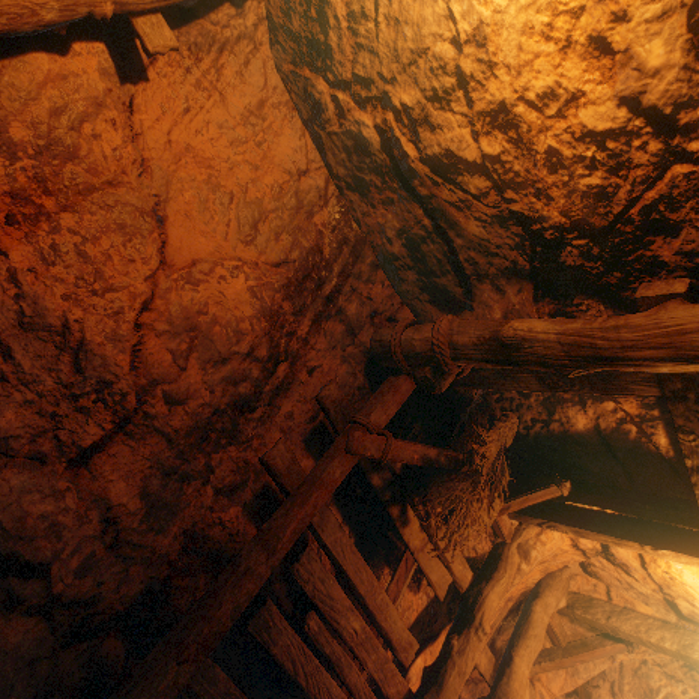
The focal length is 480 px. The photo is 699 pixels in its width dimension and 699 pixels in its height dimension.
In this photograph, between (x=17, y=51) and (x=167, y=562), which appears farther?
(x=167, y=562)

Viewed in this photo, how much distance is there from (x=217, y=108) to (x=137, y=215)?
1285 millimetres

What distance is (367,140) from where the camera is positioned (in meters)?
4.24

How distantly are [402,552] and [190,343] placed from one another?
323 cm

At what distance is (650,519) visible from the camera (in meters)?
4.88

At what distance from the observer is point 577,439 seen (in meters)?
4.96

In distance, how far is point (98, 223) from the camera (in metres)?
3.29

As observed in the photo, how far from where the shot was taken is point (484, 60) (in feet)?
10.4

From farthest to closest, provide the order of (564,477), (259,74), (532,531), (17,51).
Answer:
1. (532,531)
2. (564,477)
3. (259,74)
4. (17,51)

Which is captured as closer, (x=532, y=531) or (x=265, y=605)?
(x=265, y=605)

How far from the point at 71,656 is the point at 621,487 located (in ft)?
15.8

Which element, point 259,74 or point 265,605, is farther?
point 259,74

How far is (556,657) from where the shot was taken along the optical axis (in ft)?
20.7

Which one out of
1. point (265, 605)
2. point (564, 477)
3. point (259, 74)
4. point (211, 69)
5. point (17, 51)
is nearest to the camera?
point (17, 51)

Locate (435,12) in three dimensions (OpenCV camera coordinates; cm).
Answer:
(58, -232, 321)

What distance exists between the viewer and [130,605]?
3.45 metres

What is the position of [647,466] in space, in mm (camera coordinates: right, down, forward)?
(2698, 1054, 4579)

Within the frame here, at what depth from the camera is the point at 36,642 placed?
2909 mm

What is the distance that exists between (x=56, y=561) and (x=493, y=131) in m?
4.11

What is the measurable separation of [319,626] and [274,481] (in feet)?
4.21

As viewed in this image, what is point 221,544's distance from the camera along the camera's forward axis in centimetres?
384

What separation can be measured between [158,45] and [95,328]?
78.3 inches

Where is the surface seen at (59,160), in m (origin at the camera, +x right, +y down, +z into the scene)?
(-1.95, -1.28, 3.08)
